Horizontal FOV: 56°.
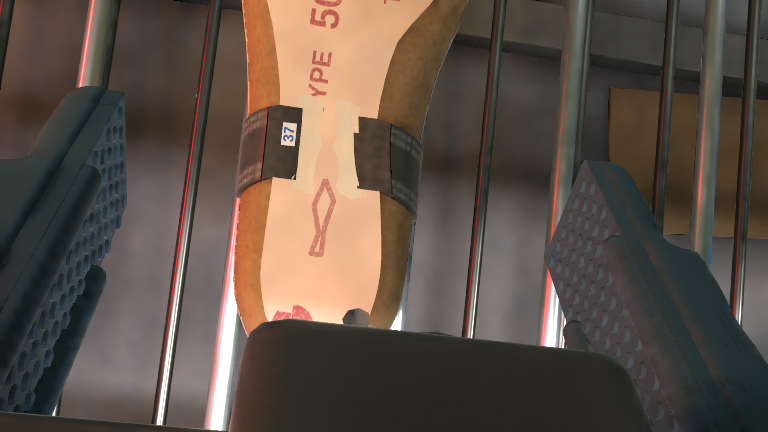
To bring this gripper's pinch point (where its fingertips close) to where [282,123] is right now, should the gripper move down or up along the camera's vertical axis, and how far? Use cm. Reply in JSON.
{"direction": "up", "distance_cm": 2.6}

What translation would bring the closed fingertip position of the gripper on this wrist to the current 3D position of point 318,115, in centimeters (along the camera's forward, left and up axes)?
(11.2, 1.8, 3.0)

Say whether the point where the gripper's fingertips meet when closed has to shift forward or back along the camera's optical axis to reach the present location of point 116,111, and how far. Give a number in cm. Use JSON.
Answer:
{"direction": "back", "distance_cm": 1.9}

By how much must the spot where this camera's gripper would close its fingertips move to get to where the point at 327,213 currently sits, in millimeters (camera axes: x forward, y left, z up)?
(108, 14, -7)

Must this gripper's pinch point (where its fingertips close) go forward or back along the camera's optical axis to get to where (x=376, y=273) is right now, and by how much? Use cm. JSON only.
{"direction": "forward", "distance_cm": 10.7}

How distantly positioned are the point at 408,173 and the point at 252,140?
2.35 inches

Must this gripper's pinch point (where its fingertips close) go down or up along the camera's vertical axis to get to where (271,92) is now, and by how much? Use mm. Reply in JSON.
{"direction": "up", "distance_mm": 38}

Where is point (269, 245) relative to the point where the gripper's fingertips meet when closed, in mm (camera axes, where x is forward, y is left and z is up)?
(104, 35, -18)

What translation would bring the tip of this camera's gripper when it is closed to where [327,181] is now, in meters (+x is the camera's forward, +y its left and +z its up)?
(0.109, 0.014, 0.005)

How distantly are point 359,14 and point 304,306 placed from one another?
111 mm

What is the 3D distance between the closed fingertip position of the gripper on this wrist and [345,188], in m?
0.109

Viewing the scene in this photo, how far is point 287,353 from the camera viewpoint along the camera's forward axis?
0.173 feet

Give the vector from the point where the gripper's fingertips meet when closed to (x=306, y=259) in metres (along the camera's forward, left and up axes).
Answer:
(0.105, 0.021, -0.023)

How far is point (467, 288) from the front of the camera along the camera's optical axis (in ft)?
1.766

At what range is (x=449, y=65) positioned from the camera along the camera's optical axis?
2.103ft

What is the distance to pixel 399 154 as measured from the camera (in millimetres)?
273

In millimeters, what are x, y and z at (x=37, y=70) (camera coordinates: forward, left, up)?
(591, 281, 118)

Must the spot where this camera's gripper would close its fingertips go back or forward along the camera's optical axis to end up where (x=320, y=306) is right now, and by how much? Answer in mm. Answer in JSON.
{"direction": "forward", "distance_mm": 104}

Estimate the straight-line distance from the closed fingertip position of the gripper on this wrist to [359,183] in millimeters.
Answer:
110

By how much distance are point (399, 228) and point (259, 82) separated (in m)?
0.076
